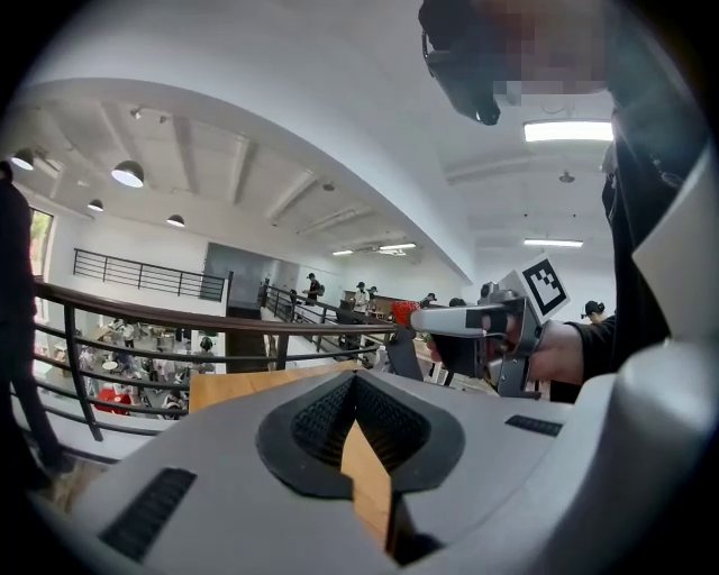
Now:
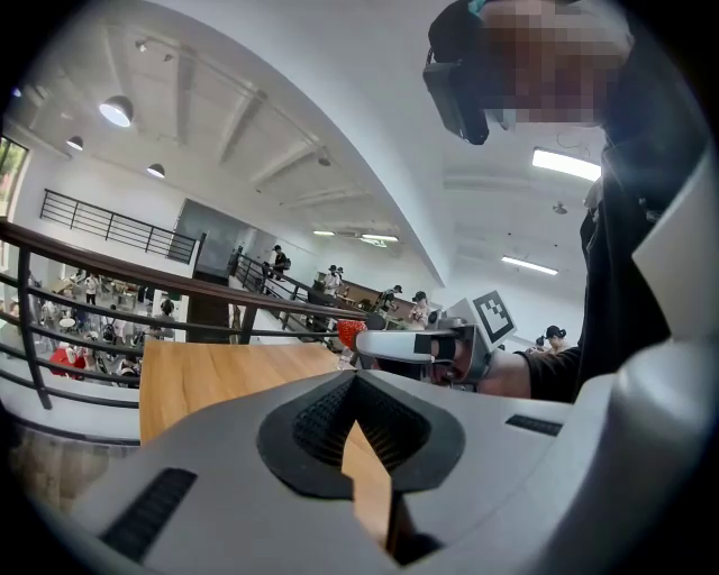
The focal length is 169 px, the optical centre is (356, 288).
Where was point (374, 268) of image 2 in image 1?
[397, 278]
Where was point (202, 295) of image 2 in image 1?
[239, 330]
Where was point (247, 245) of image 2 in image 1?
[273, 276]
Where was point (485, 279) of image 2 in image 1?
[512, 266]
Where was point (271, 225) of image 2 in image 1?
[292, 254]
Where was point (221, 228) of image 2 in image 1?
[246, 264]
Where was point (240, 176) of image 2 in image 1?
[255, 214]
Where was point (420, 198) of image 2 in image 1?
[427, 201]
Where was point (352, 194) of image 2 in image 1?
[362, 211]
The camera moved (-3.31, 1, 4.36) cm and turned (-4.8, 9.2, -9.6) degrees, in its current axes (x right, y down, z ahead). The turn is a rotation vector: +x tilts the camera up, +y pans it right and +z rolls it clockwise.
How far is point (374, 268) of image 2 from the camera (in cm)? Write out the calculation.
Match in image 1: (397, 278)
Lens distortion: small
With the camera's turn undone = (397, 278) rotated by (4.8, -9.2, 9.6) degrees = (372, 269)
Disparity in x = 372 - 374 = -2 px, too small to triangulate
Depth ≈ 511.5 cm
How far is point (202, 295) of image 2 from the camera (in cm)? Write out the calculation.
Match in image 1: (239, 330)
Lens distortion: too large to triangulate
Depth ≈ 60.9 cm
